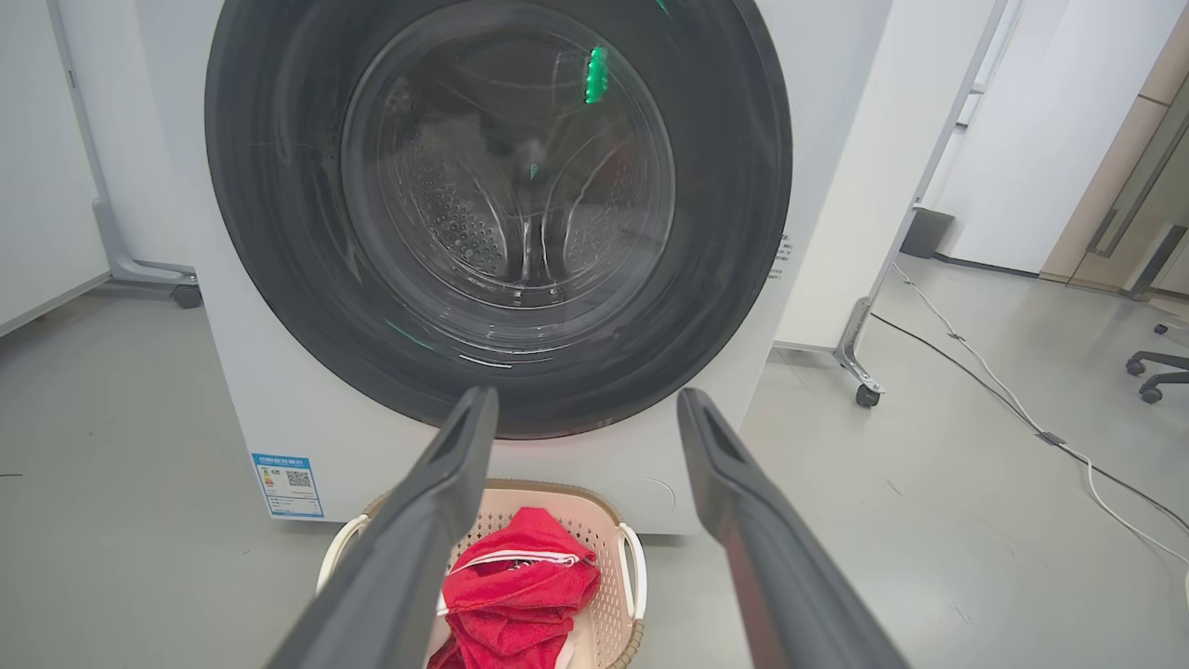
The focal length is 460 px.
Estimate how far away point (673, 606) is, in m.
0.566
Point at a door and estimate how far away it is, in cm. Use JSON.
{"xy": [268, 231], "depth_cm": 38.0}
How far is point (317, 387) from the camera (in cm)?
47.4
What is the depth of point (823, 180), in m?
0.414
